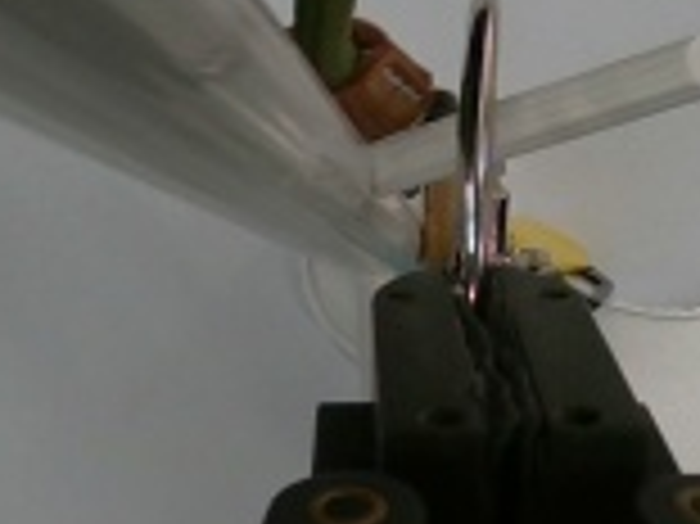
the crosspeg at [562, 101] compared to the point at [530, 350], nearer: the point at [530, 350]
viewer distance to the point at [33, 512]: 0.290 m
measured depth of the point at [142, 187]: 0.293 m
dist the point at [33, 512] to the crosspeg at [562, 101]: 0.231 m
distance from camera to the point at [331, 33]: 0.116 m
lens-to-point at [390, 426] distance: 0.081 m
